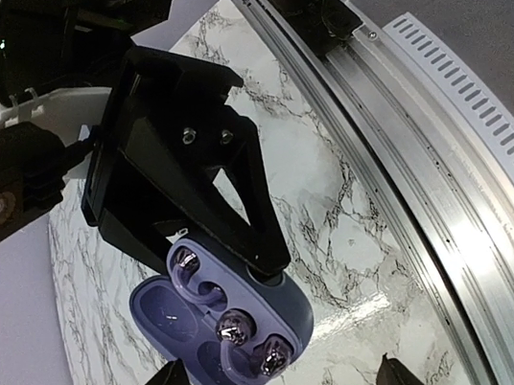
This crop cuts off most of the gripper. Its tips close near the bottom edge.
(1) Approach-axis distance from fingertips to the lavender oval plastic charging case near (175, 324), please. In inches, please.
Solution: 1.0 in.
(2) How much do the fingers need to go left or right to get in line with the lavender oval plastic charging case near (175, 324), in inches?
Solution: 1.6 in to the left.
